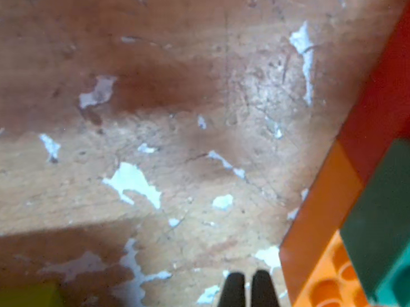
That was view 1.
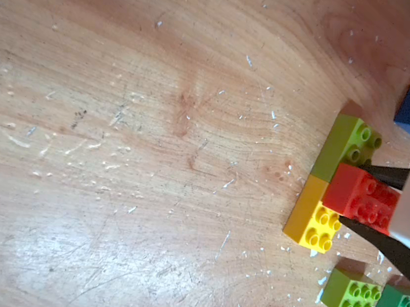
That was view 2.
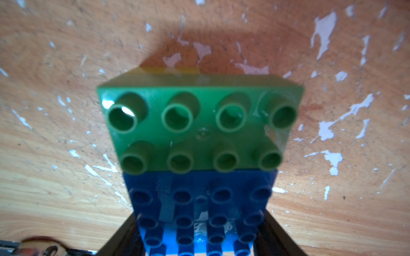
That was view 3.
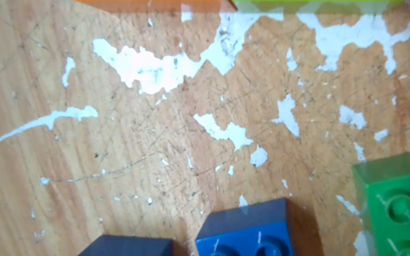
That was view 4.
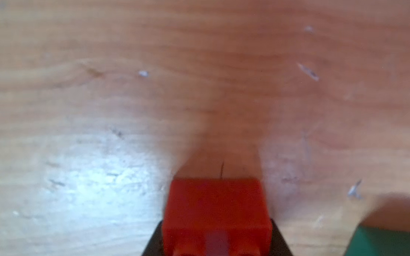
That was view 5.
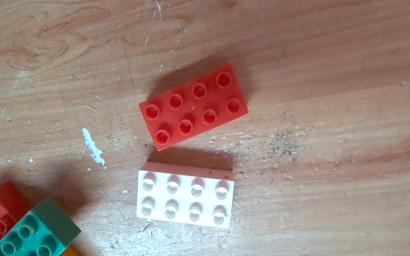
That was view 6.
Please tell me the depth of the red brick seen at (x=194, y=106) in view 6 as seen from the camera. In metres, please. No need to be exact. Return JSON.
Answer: {"estimate_m": 0.16}
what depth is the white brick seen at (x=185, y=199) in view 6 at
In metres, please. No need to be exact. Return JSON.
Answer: {"estimate_m": 0.17}
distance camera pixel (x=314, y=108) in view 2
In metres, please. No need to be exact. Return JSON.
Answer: {"estimate_m": 0.25}
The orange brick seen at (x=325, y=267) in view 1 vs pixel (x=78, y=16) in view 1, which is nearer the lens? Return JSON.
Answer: {"estimate": "pixel (x=78, y=16) in view 1"}
